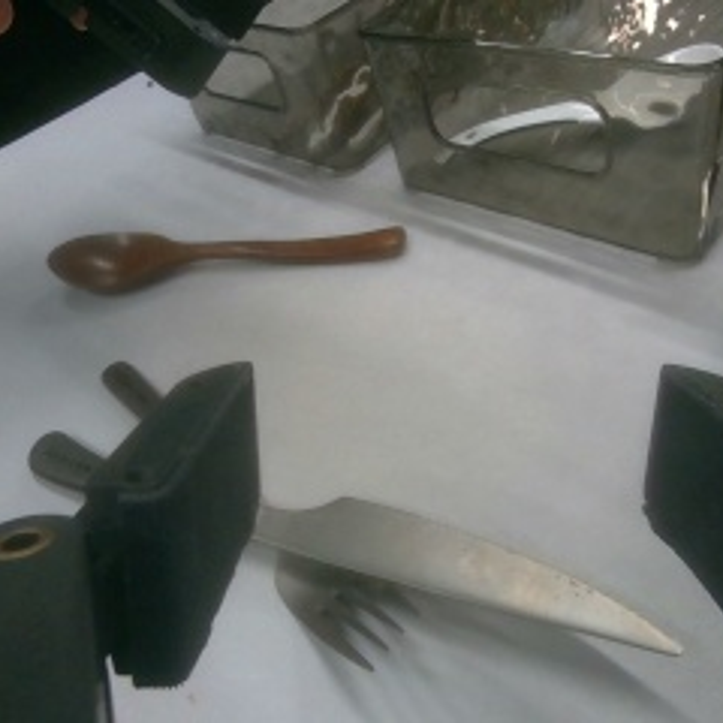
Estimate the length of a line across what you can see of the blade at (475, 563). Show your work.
Physical span ~ 1.7 cm
Endpoints: (465, 601), (483, 537)
Span in pixels = sqrt((483 - 465)**2 + (601 - 537)**2) = 66 px
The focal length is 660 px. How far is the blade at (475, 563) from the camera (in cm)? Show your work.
Distance from the camera = focal length * physical span / span in pixels = 660 * 1.7 / 66 = 17.0 cm
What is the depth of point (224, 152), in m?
0.401
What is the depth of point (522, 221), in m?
0.286
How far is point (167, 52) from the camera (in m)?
0.215
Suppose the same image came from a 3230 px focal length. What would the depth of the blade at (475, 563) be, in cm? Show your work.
Distance from the camera = focal length * physical span / span in pixels = 3230 * 1.7 / 66 = 83.2 cm
